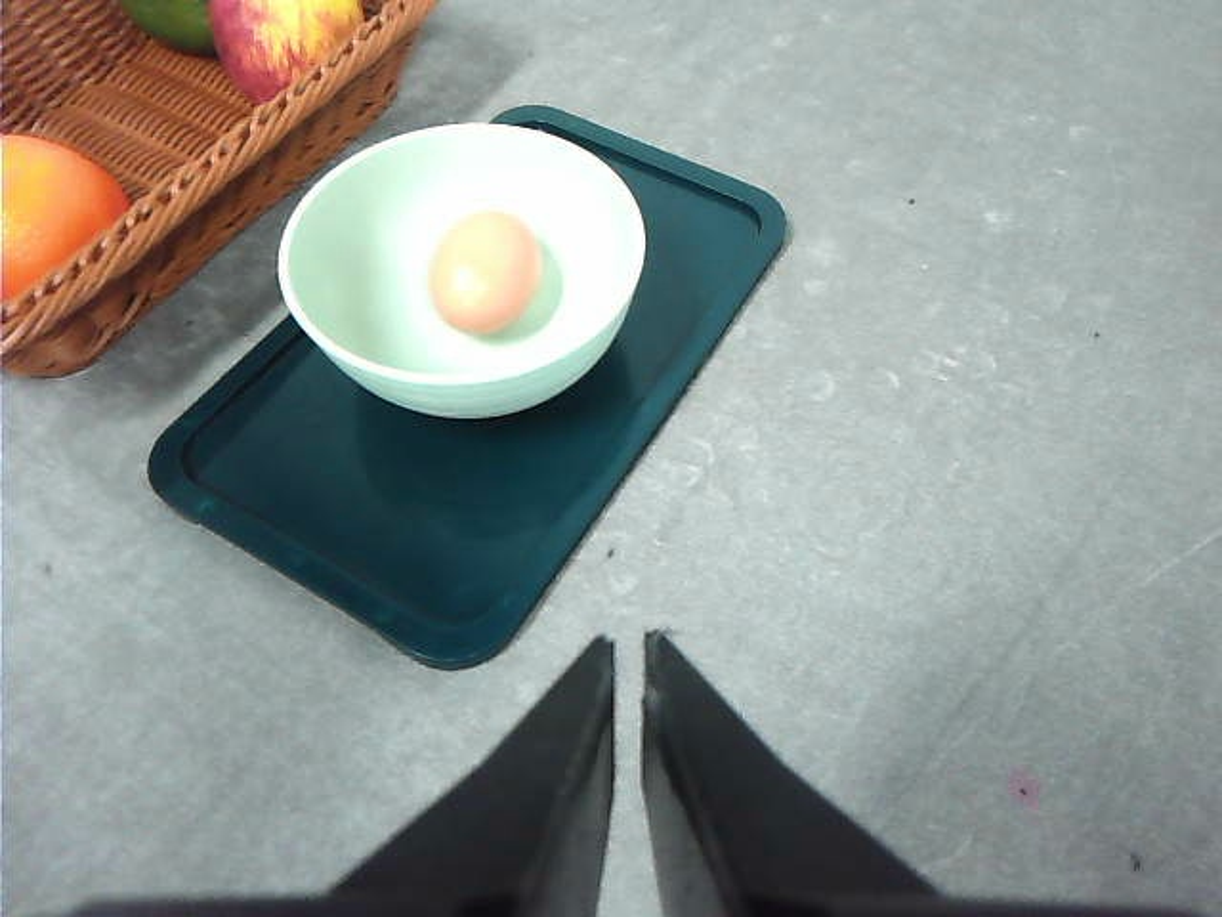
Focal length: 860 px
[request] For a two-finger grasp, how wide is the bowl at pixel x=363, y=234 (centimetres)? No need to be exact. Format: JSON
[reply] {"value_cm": 13}
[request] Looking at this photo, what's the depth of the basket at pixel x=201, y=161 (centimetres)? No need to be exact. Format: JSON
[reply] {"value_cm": 35}
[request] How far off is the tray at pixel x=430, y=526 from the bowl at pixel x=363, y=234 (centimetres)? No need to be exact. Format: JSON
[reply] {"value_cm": 12}
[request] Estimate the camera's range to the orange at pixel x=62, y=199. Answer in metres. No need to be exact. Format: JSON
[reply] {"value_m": 0.33}
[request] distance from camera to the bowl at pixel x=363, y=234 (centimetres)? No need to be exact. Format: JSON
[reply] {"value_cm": 35}
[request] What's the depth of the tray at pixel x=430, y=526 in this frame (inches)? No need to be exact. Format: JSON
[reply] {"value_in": 13}
